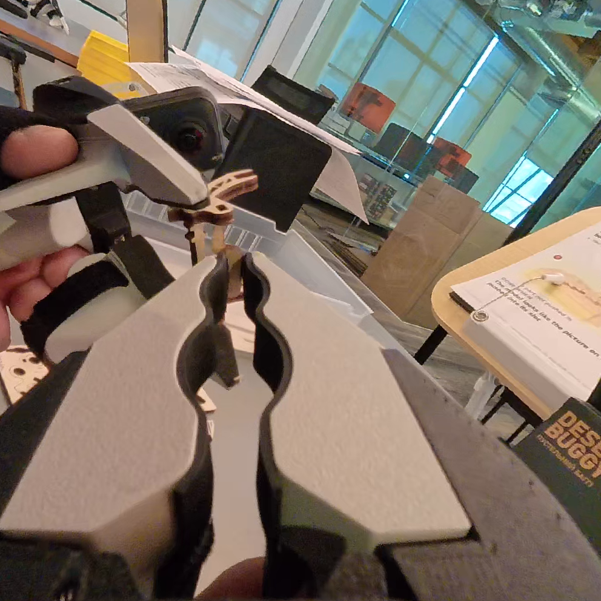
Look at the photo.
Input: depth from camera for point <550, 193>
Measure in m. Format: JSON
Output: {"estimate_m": 1.849}
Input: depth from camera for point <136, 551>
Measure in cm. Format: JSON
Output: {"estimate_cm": 6.5}
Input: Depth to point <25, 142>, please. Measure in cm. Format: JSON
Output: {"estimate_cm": 15.3}
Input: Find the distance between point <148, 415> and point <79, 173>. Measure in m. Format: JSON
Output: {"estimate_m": 0.098}
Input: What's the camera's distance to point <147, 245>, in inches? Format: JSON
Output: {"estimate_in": 8.3}
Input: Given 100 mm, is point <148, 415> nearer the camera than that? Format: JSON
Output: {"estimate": true}
